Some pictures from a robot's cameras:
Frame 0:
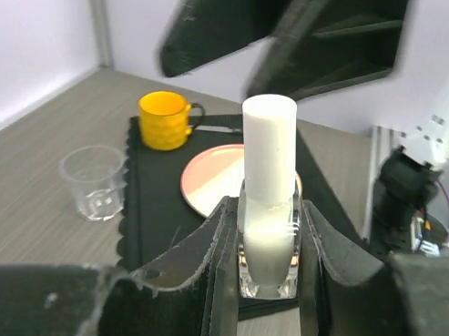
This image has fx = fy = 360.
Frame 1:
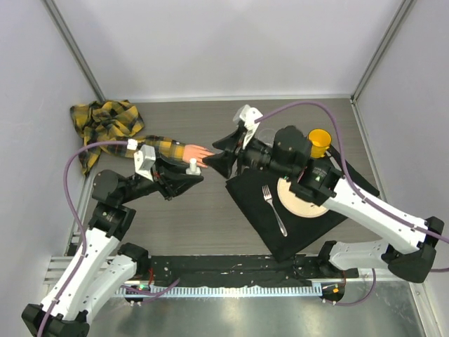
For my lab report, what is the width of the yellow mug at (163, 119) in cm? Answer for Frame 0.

About 10.9 centimeters

